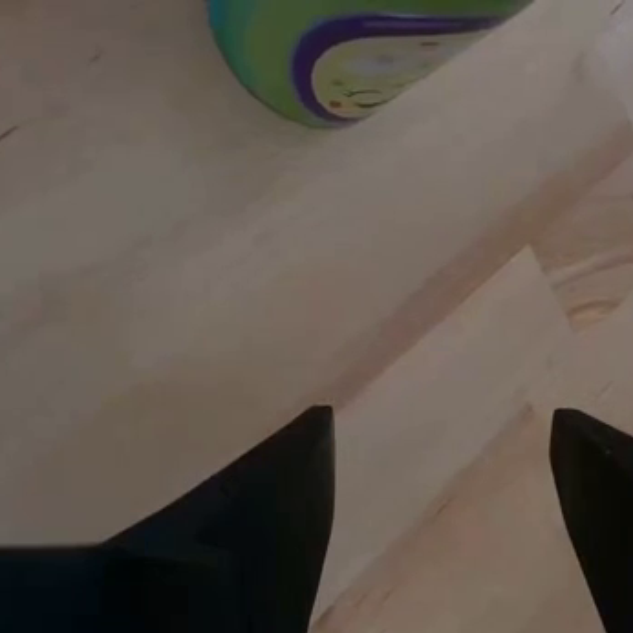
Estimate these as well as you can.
Question: Moving forward 2 centimetres along where it's aimed, does the hand stay short of the green can?
[A] Yes [B] No
Answer: A

Question: Does the end effector need a leftward or rightward shift to align with the green can?
[A] left [B] right
Answer: A

